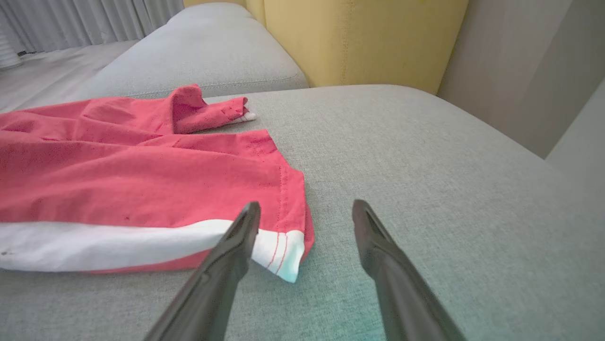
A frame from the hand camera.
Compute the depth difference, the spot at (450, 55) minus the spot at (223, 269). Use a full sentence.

With the spot at (223, 269) set to zero depth, the spot at (450, 55) sits at 18.7 inches.

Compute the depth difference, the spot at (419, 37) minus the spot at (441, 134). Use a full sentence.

With the spot at (441, 134) set to zero depth, the spot at (419, 37) sits at 8.8 inches.

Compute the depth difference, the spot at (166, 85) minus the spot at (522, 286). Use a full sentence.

With the spot at (522, 286) set to zero depth, the spot at (166, 85) sits at 14.4 inches.

